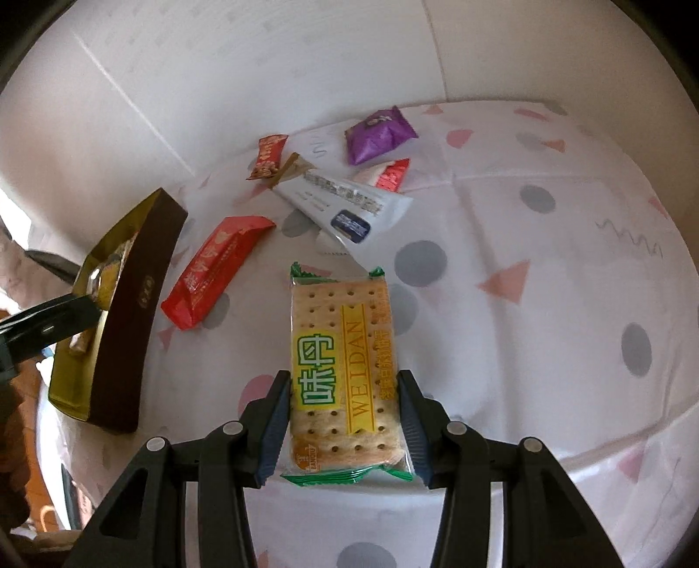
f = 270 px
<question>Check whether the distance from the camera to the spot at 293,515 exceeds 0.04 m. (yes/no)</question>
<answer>yes</answer>
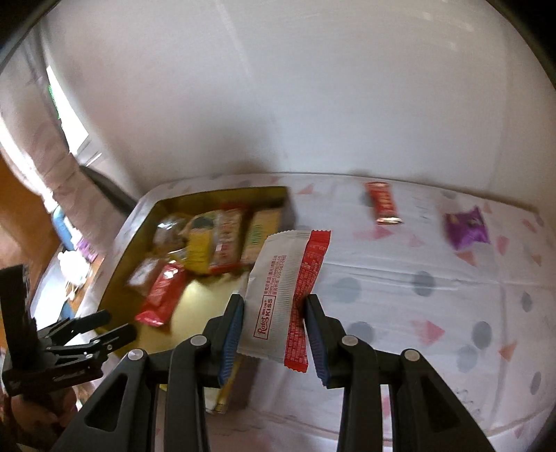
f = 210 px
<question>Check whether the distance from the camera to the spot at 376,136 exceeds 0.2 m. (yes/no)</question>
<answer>yes</answer>
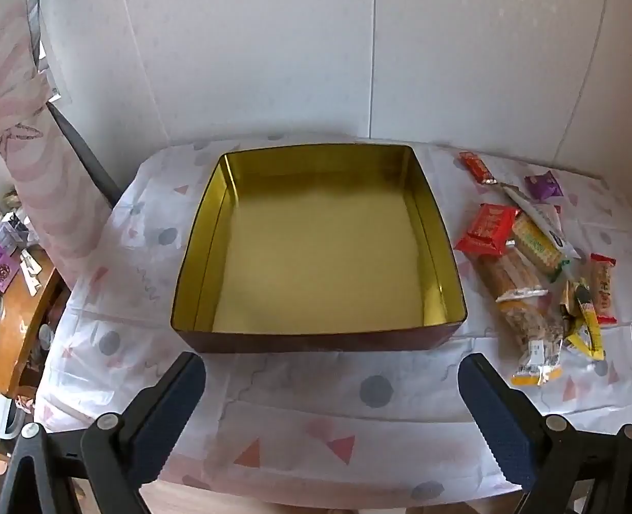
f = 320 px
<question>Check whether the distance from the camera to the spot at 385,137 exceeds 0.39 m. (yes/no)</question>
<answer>yes</answer>
